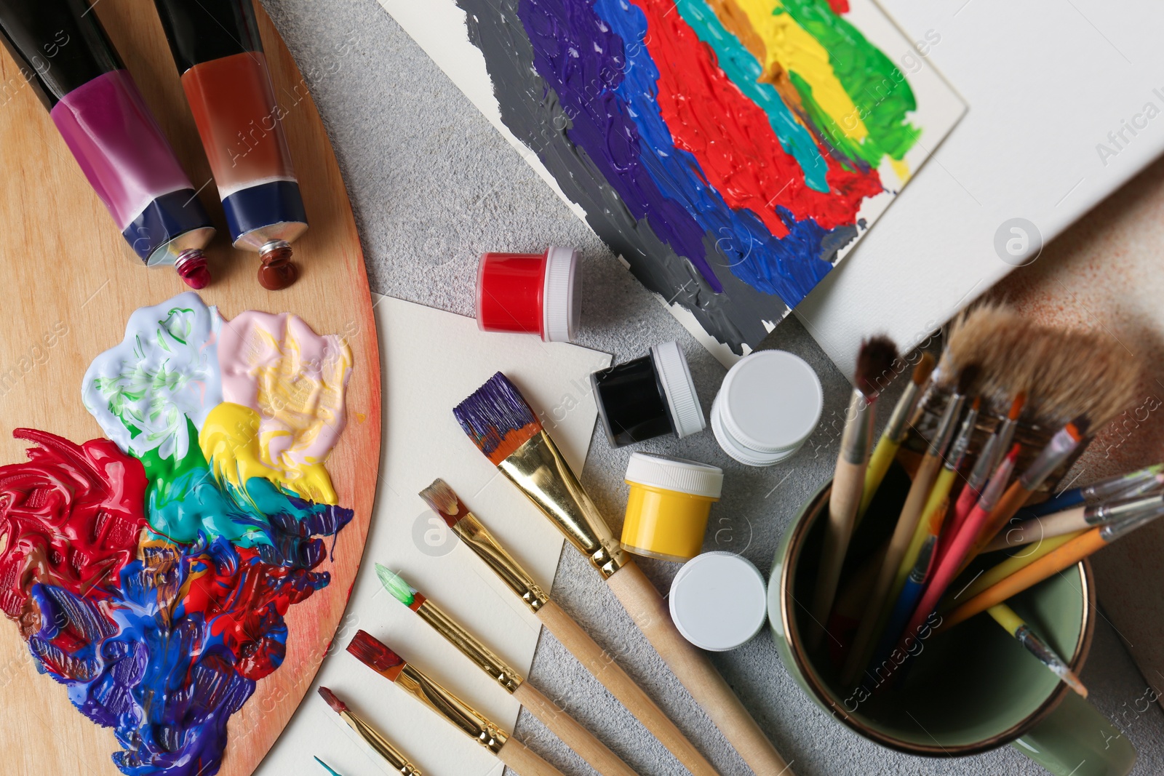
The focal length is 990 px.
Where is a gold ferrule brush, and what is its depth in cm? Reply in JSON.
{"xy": [537, 468], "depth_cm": 34.1}
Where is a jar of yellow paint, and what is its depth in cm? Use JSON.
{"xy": [668, 505], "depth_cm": 32.3}
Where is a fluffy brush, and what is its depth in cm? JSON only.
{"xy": [1041, 366], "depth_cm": 23.4}
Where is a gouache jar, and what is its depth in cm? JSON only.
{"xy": [766, 407], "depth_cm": 31.6}
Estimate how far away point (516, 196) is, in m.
0.366
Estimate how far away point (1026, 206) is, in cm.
24.0
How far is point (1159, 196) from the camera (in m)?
0.229
